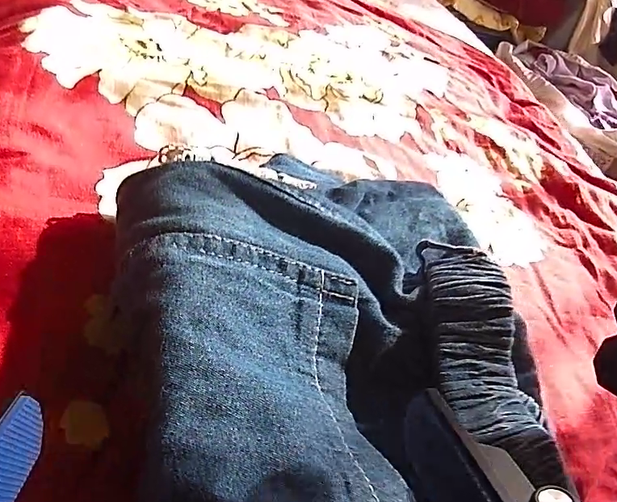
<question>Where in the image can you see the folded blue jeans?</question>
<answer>column 286, row 398</answer>
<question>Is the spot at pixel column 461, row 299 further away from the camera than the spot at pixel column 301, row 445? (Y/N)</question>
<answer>Y</answer>
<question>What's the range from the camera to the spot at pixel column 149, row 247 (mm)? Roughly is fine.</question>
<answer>147 millimetres</answer>
